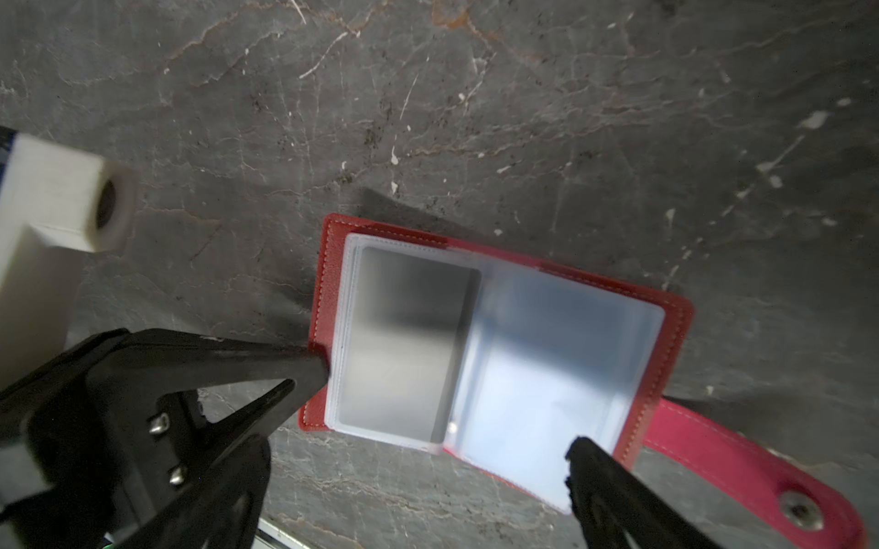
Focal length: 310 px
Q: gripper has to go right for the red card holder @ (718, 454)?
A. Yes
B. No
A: A
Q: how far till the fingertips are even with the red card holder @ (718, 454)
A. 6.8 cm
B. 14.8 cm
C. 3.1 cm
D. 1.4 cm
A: D
